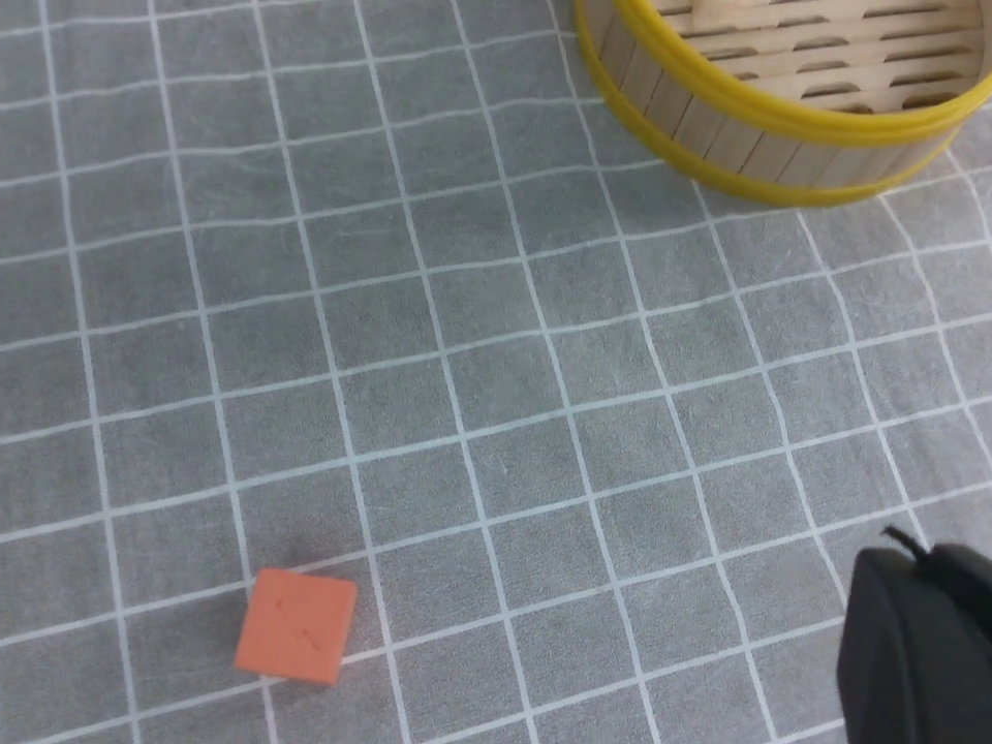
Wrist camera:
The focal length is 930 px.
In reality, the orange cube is 3.7 centimetres wide.
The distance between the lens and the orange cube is 34.2 centimetres.
